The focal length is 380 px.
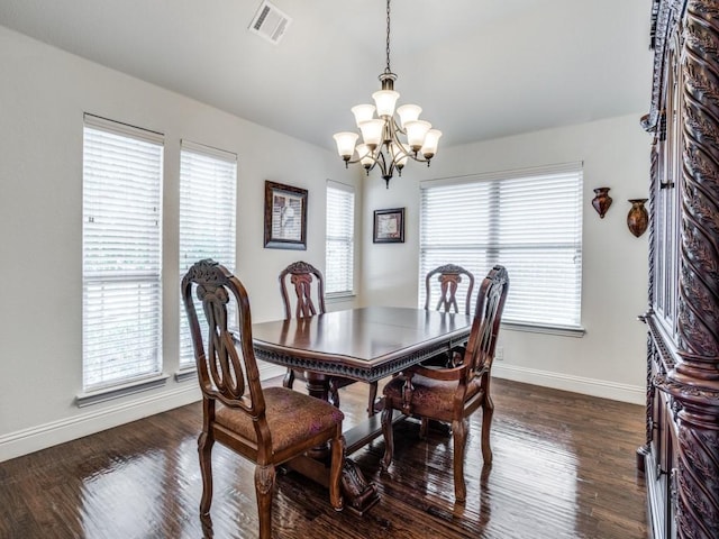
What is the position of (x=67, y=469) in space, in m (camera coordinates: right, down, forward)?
(-1.70, 1.17, 2.23)

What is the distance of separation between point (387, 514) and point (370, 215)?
149 inches

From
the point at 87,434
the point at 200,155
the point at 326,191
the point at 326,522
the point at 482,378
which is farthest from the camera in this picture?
the point at 326,191

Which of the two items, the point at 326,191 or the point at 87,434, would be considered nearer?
the point at 87,434

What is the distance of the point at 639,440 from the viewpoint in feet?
8.68

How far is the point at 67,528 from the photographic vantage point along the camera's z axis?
5.74 ft

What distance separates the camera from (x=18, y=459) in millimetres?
2332

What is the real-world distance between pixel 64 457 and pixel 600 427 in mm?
3681

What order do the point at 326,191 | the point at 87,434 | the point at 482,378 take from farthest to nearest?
the point at 326,191
the point at 87,434
the point at 482,378

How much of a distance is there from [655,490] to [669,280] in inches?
40.5

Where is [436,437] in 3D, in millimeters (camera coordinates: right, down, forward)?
(548, 1196, 2717)

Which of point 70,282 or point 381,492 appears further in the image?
point 70,282

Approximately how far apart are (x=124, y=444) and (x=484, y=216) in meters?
3.83

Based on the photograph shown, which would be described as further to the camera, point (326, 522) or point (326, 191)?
point (326, 191)

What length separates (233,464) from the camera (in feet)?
7.57

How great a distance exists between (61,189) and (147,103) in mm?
927

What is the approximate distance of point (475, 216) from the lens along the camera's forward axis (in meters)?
4.29

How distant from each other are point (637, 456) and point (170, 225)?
363 cm

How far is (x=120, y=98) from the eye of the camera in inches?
110

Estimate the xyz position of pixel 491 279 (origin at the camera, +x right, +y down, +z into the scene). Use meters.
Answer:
(0.63, 0.05, 1.83)

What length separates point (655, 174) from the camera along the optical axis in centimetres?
197

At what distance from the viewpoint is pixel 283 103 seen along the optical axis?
3.61 m

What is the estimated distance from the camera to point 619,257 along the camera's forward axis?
11.4ft
